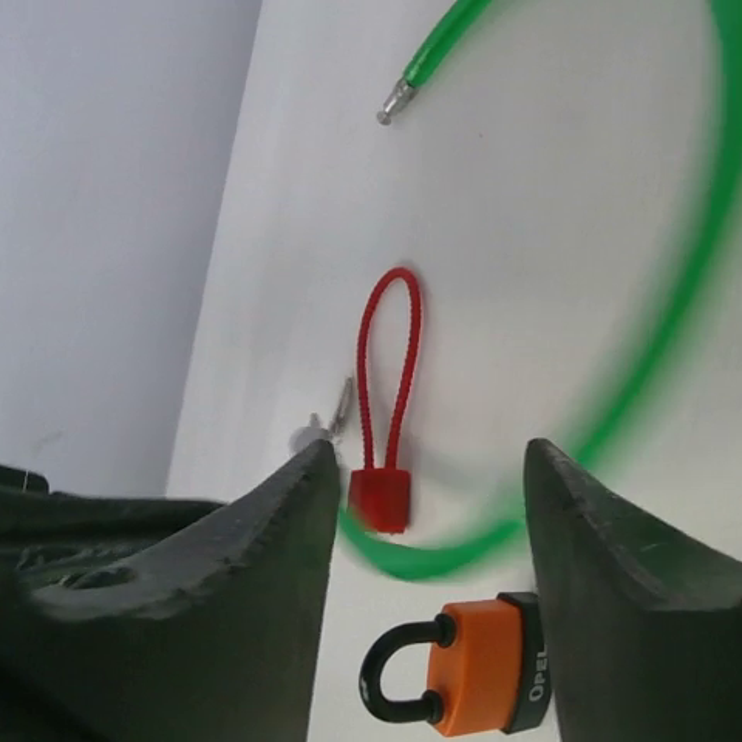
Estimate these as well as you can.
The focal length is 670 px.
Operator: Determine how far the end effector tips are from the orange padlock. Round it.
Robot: 4 inches
